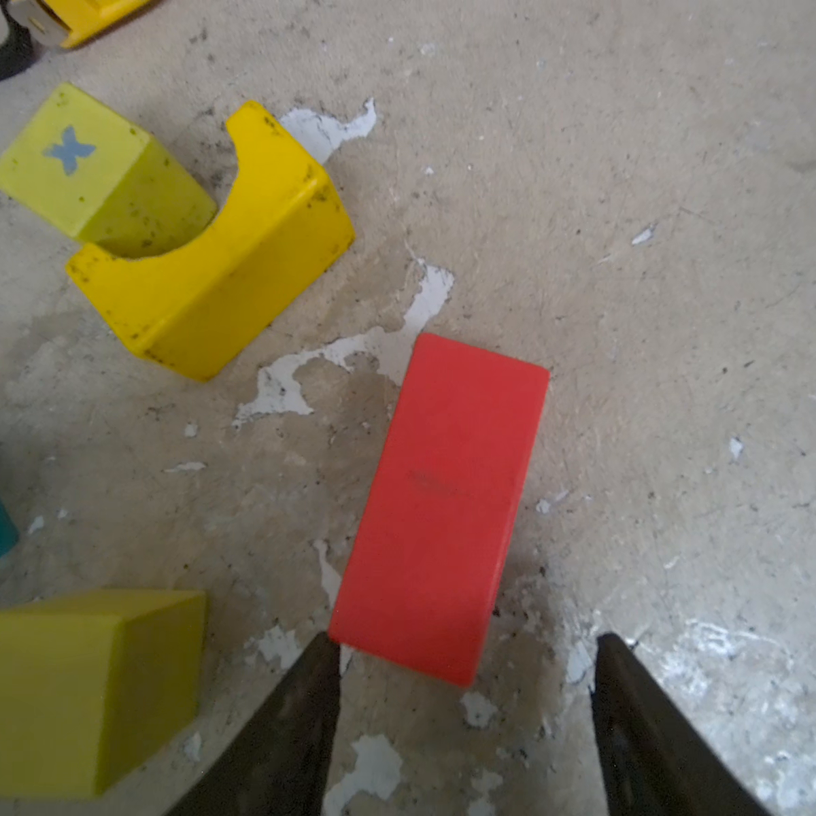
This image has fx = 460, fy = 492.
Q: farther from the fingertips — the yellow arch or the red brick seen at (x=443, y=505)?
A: The yellow arch
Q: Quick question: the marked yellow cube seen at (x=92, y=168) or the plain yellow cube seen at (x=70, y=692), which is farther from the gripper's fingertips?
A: The marked yellow cube
